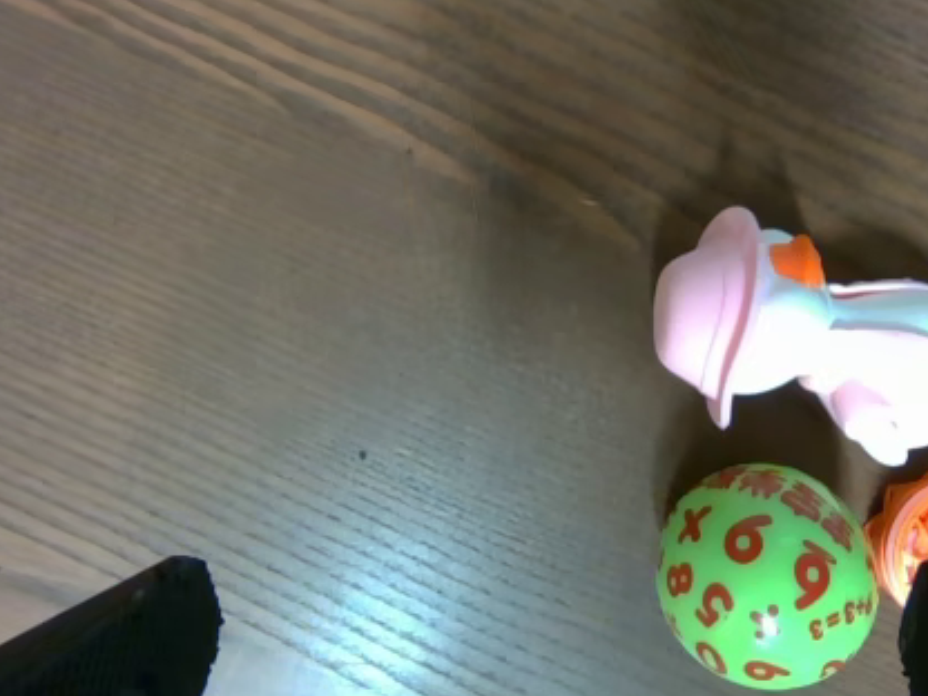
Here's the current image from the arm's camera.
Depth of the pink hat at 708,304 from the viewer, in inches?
I'd estimate 8.5 inches.
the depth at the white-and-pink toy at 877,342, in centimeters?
About 21.7 centimeters.
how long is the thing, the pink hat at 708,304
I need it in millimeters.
Approximately 55 millimeters.
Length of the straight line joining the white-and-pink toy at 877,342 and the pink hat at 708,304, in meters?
roughly 0.052 meters
